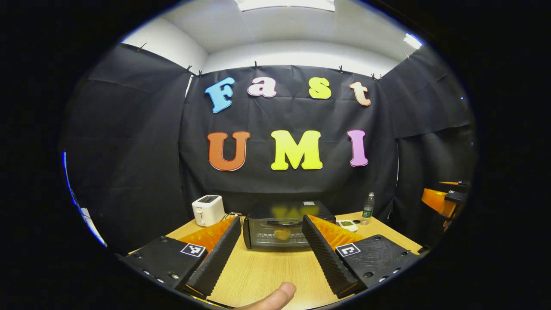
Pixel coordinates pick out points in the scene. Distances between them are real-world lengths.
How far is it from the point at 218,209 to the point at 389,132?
1.346 meters

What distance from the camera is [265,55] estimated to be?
3.351ft

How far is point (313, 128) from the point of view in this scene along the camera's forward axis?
3.017 feet

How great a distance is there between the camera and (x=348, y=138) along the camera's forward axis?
0.859 meters

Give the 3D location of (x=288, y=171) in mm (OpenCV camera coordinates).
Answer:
(96, 99, 871)

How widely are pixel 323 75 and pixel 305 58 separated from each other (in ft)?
1.092

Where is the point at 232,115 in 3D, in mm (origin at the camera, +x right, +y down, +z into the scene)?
(-303, -356, 945)

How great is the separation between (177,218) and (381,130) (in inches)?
68.27

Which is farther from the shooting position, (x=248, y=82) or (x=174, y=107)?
(x=248, y=82)

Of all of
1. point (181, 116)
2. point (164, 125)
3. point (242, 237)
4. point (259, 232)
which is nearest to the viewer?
point (259, 232)

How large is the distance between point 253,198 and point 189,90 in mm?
1136

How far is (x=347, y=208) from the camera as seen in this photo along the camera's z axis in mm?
818

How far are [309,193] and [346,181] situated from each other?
10.94 inches

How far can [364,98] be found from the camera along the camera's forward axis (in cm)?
84.9

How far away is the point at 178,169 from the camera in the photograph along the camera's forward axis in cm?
82.8

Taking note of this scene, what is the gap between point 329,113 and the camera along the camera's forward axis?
3.004 ft

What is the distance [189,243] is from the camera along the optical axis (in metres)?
0.071

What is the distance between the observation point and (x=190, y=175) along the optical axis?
0.890 meters

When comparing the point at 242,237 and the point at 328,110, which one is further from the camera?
the point at 328,110

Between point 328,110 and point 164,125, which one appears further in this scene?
point 328,110

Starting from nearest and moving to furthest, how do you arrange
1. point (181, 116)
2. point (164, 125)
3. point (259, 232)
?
1. point (259, 232)
2. point (164, 125)
3. point (181, 116)

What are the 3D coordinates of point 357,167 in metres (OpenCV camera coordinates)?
(0.585, 0.081, 0.837)

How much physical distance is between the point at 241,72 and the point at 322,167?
3.676 feet
